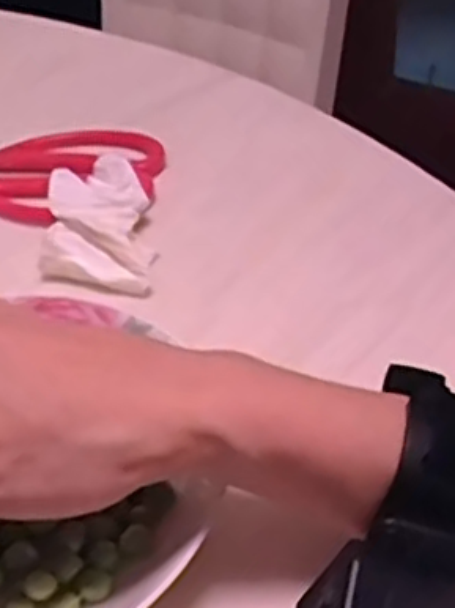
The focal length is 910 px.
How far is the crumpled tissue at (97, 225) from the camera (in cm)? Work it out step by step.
Edges: (106, 152), (106, 290)
Real size ≈ 6.8 cm
Size in pixels = 290 - 152 = 138 px
Depth = focal length * real size / size in pixels = 910 * 6.8 / 138 = 44.8 cm
